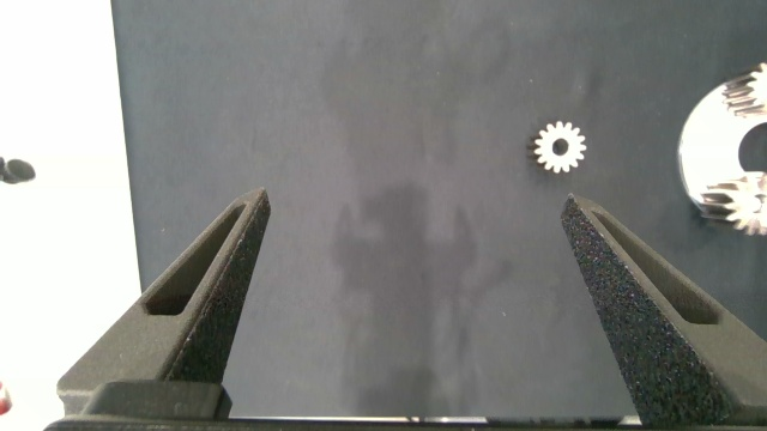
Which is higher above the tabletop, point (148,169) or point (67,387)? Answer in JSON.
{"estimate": "point (67,387)"}
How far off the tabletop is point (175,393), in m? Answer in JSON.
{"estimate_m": 0.311}
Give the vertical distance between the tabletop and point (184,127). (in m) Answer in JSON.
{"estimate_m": 0.000}
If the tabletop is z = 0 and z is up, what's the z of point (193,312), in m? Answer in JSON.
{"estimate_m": 0.294}
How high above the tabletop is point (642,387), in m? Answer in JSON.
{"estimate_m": 0.282}
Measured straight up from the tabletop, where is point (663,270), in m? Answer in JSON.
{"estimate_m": 0.274}
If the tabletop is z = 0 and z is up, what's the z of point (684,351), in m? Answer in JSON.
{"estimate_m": 0.294}
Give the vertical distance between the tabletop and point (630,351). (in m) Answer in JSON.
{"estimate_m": 0.278}
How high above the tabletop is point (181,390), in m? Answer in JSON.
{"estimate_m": 0.310}
